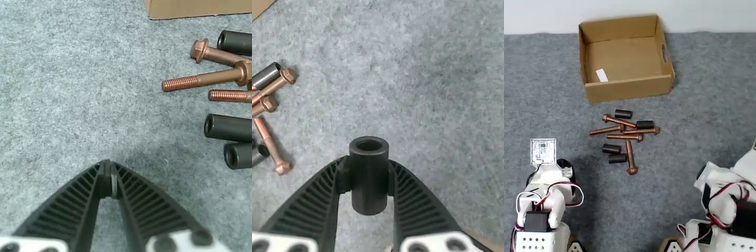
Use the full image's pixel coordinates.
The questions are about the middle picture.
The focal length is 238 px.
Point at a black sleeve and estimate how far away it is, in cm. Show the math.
Location: (368, 183)
Edge pixels: (368, 136), (368, 215)
Apparent size = 215 − 136 = 79 px
Physical size ≈ 4.2 cm
Depth = focal length × physical size / apparent size = 238 × 4.2 / 79 = 12.7 cm
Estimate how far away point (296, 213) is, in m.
0.088
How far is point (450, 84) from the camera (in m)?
0.245
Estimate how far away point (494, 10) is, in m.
0.240
